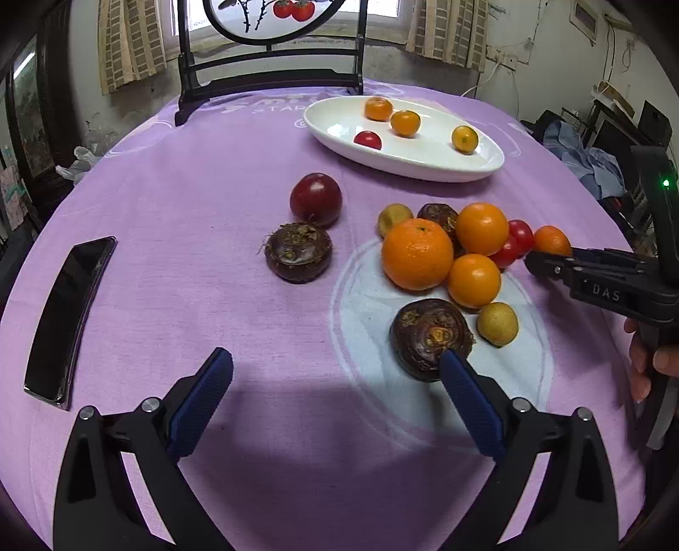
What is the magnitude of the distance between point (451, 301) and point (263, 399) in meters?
0.127

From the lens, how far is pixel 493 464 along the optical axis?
0.310ft

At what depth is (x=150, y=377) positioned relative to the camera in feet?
0.380

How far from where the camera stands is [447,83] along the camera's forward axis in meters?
0.841

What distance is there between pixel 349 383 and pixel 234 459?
0.071 m

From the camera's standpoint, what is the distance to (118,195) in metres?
0.214

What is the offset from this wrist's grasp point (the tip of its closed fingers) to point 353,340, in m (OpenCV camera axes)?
(0.010, -0.001, 0.009)

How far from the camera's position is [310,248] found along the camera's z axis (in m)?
0.154

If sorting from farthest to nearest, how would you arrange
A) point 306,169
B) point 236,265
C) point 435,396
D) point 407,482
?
point 306,169, point 236,265, point 435,396, point 407,482

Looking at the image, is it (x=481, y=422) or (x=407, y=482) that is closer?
(x=481, y=422)

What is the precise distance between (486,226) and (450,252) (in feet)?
0.105

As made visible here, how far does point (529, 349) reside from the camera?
13.6cm

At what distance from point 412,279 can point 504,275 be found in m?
0.094

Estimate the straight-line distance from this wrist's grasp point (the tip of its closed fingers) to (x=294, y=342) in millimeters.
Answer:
23

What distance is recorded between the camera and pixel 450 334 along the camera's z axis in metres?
0.119

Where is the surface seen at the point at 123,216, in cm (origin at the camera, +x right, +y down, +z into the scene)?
(-21.4, -6.3, 19.3)

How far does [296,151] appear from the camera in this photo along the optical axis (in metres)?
0.262

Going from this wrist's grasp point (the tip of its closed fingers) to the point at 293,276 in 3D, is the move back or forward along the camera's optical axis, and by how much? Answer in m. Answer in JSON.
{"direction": "forward", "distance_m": 0.024}

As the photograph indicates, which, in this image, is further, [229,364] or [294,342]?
[294,342]

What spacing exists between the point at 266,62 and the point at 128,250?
104.7 centimetres

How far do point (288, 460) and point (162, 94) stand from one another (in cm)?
136.0

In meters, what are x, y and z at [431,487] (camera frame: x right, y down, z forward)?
(0.047, 0.102, 0.091)

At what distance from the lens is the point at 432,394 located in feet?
0.398

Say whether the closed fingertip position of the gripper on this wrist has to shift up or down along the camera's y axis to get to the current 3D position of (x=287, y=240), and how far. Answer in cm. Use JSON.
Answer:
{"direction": "up", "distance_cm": 5.8}

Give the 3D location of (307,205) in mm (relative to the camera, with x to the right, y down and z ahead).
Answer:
(-19, -51, 173)

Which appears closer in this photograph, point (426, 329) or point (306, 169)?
point (426, 329)

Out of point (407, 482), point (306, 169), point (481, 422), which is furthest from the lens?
point (306, 169)
